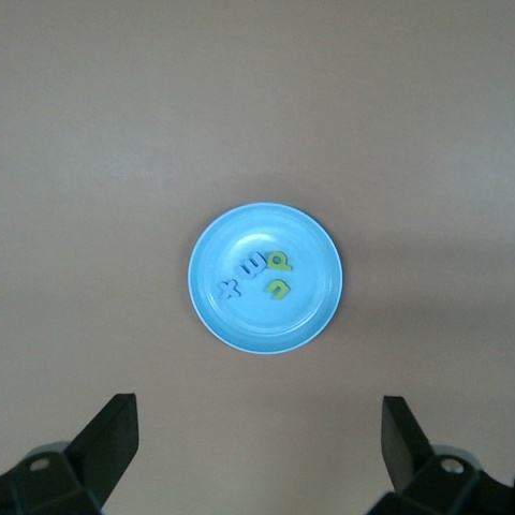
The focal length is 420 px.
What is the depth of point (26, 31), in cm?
51.9
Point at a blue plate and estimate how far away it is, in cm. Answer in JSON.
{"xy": [264, 265], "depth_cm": 55.3}
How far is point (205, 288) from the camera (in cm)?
55.5
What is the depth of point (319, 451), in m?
0.604
